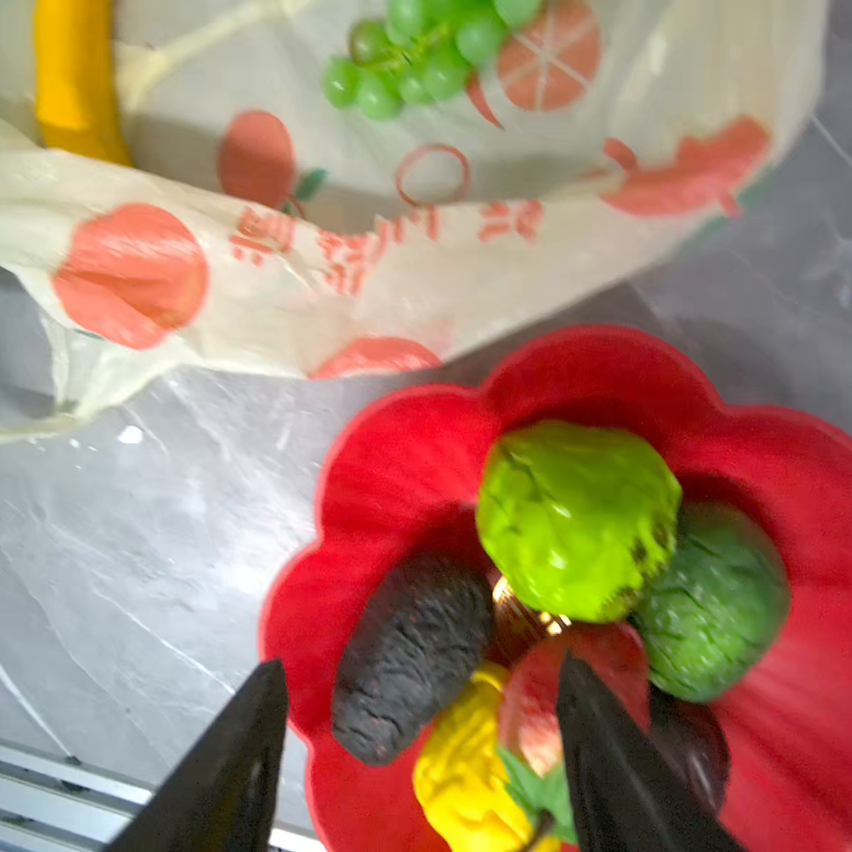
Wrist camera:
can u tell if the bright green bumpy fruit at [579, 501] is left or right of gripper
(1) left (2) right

2

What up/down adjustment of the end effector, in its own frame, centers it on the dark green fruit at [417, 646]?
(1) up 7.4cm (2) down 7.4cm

2

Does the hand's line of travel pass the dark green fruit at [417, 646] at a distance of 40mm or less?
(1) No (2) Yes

1

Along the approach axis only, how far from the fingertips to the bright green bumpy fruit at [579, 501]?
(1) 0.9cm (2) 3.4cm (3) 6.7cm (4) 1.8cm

3

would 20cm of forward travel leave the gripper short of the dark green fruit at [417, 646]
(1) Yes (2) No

2

